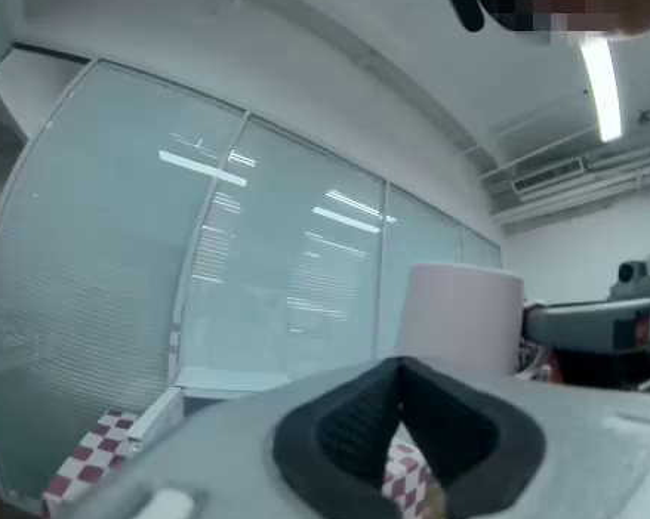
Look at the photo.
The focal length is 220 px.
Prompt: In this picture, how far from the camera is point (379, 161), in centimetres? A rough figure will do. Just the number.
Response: 189

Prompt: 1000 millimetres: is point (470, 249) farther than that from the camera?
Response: yes

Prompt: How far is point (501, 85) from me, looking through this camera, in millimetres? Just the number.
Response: 1519

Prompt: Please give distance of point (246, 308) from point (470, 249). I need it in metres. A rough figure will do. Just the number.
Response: 2.55

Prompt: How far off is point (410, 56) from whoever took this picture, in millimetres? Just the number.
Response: 1631

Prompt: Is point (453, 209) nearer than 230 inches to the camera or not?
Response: yes

